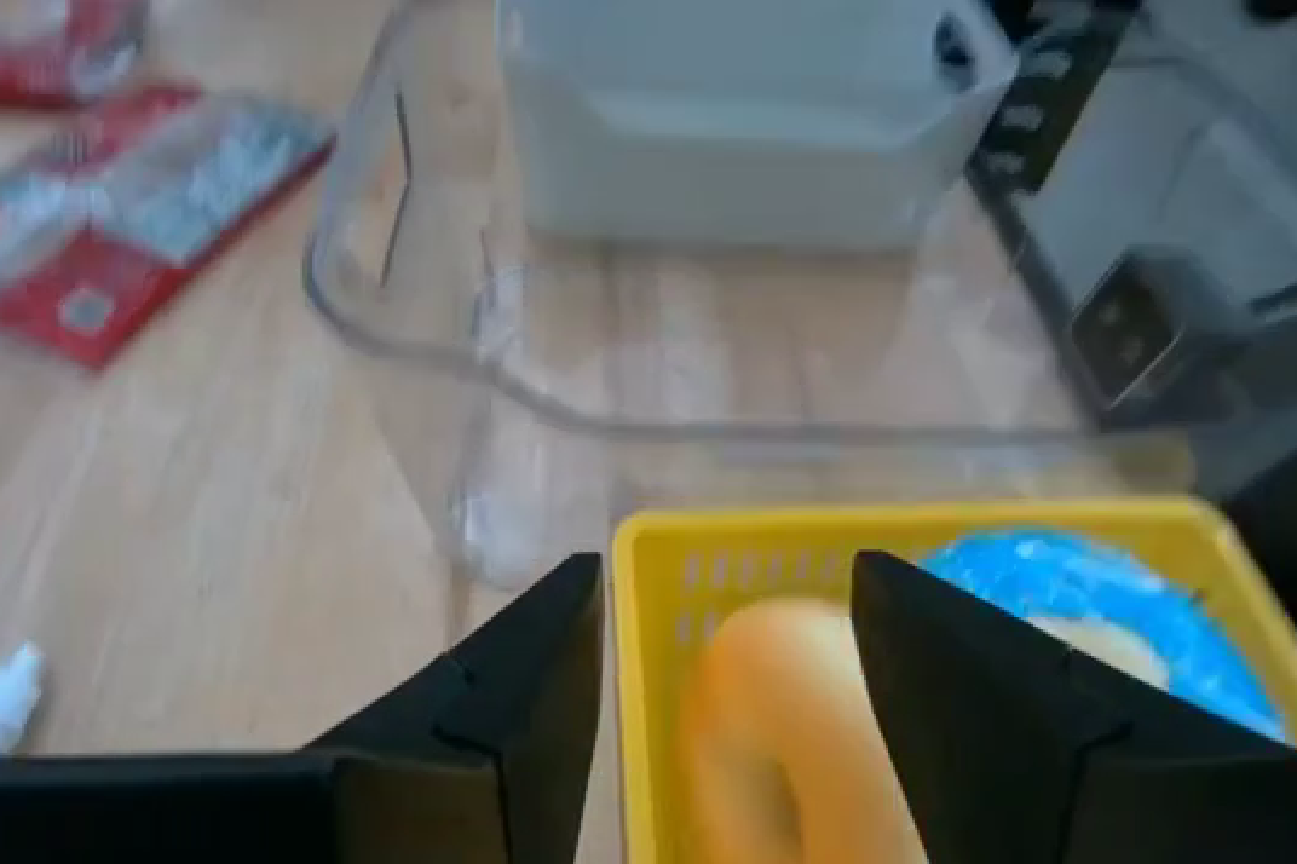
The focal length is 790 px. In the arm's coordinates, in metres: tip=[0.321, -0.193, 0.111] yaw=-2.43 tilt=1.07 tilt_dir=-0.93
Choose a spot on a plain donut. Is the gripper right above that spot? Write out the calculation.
Plain donut: at (773, 722)
Spot straight below the gripper: (662, 742)
Gap right in the picture ≈ 0.024 m
Gap up in the picture ≈ 0.006 m
Picture right, in the arm's axes = (cos(yaw), sin(yaw)) = (cos(-2.43), sin(-2.43)) = (-0.757, -0.653)
Picture up, in the arm's axes = (-sin(yaw), cos(yaw)) = (0.653, -0.757)
Move = gap right × picture right + gap up × picture up = 0.024 × (-0.757, -0.653) + 0.006 × (0.653, -0.757) = (-0.014, -0.020) m
Target = tip + move = (0.321, -0.193) + (-0.014, -0.020) = (0.307, -0.213) m
Distance to move = √((-0.014)² + (-0.020)²) = 0.024 m
Lined up (within 0.02 m)? 0.024 ≥ 0.02, so no
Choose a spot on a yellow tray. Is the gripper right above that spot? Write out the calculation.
Yellow tray: at (664, 560)
Spot straight below the gripper: (662, 742)
Gap right in the picture ≈ 0.001 m
Gap up in the picture ≈ 0.047 m
Picture right, in the arm's axes = (cos(yaw), sin(yaw)) = (cos(-2.43), sin(-2.43)) = (-0.757, -0.653)
Picture up, in the arm's axes = (-sin(yaw), cos(yaw)) = (0.653, -0.757)
Move = gap right × picture right + gap up × picture up = 0.001 × (-0.757, -0.653) + 0.047 × (0.653, -0.757) = (0.030, -0.036) m
Target = tip + move = (0.321, -0.193) + (0.030, -0.036) = (0.351, -0.229) m
Distance to move = √(0.030² + (-0.036)²) = 0.047 m
Lined up (within 0.02 m)? 0.047 ≥ 0.02, so no
